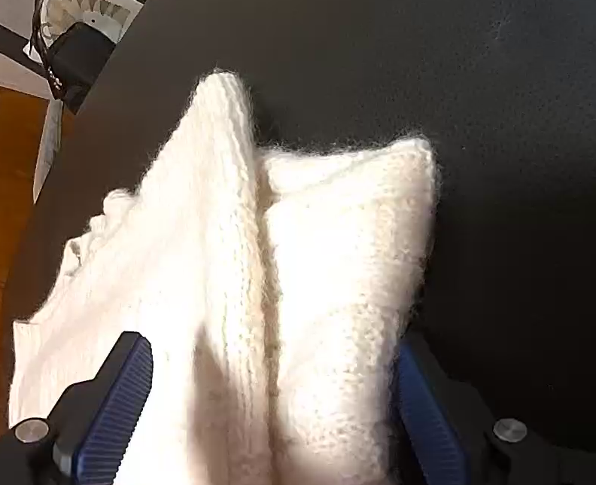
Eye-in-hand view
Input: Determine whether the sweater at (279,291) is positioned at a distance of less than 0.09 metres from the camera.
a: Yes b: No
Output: b
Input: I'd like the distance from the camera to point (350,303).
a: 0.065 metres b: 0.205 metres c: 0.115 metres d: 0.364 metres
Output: c
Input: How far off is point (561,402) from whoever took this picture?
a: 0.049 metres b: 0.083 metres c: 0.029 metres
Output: b
